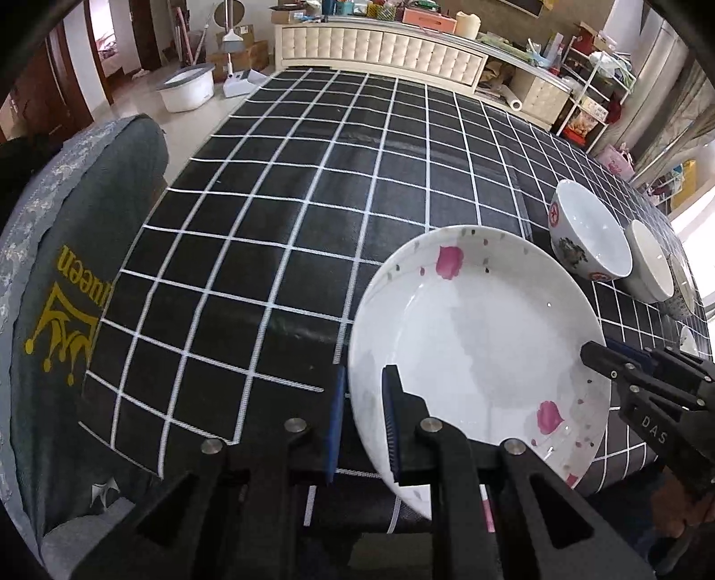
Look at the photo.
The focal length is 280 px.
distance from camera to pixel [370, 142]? 25.4 centimetres
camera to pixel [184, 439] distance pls 12.4 centimetres
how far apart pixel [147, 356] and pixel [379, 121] 32.2 centimetres
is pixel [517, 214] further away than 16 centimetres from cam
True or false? True
